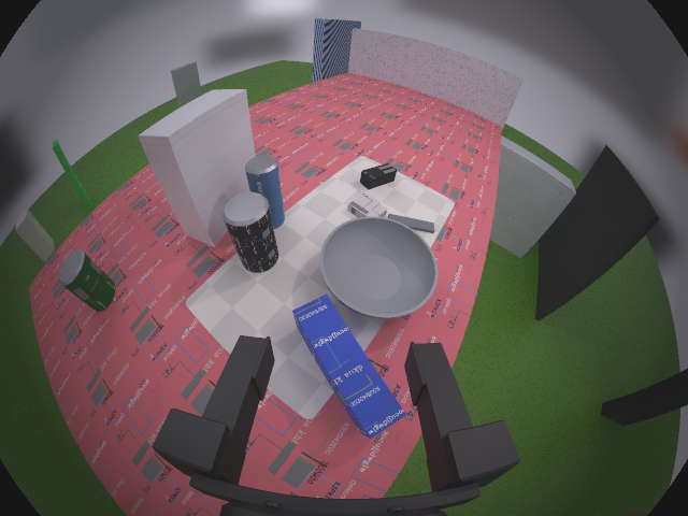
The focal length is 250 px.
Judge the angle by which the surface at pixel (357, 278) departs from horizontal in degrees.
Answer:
0 degrees
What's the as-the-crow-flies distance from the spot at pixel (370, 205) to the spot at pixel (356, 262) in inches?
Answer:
5.2 inches
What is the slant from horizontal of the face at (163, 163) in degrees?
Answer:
90 degrees
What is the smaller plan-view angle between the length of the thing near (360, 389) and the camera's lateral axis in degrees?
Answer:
59 degrees
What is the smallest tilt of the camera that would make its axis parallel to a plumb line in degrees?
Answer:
35 degrees
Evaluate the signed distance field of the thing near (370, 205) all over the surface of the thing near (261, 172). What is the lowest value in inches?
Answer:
4.9 inches
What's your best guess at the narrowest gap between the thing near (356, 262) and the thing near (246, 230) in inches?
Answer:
2.9 inches
